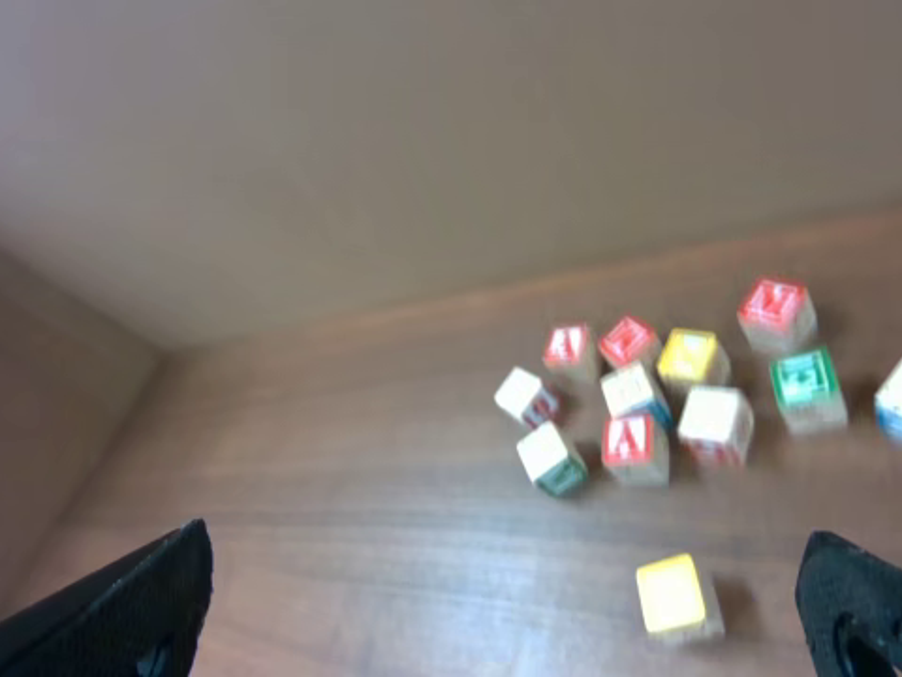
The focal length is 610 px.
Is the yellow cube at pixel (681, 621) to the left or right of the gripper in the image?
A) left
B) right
B
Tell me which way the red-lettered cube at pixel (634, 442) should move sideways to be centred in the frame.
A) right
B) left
B
